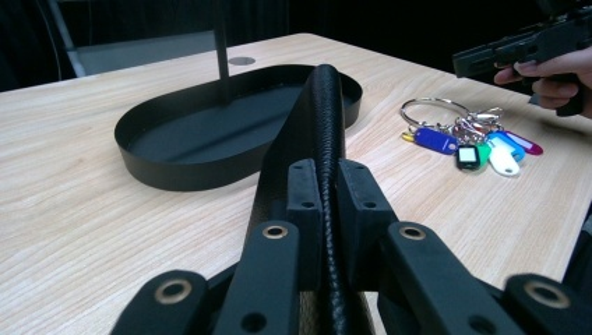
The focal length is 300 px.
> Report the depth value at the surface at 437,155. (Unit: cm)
33 cm
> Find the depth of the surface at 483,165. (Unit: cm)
31 cm
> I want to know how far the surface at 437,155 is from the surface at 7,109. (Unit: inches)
20 in
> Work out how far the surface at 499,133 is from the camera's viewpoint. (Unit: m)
0.34 m
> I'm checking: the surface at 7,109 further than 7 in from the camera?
yes
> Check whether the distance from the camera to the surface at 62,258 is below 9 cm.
no
